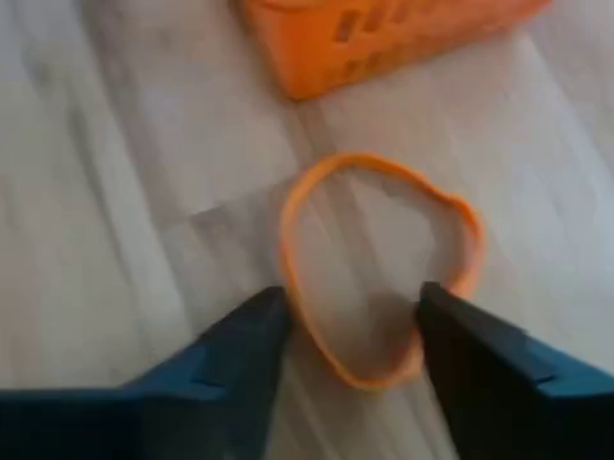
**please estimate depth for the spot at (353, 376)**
4.2in

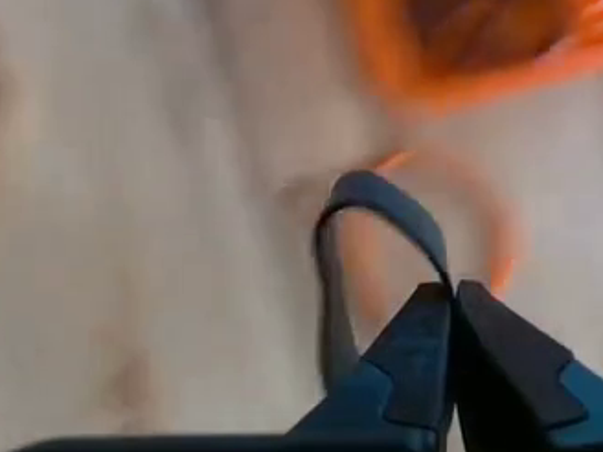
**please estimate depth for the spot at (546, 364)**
2.7in

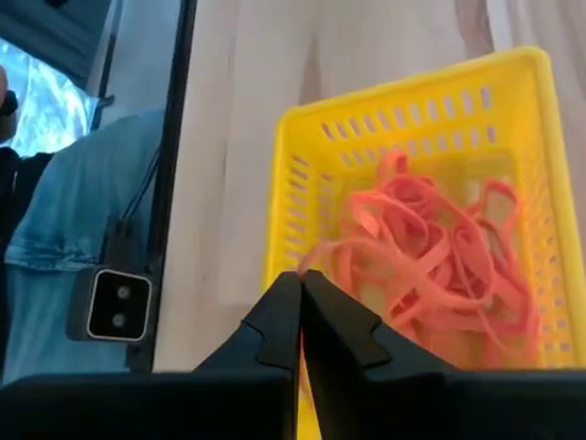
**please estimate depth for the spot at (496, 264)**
6.6in

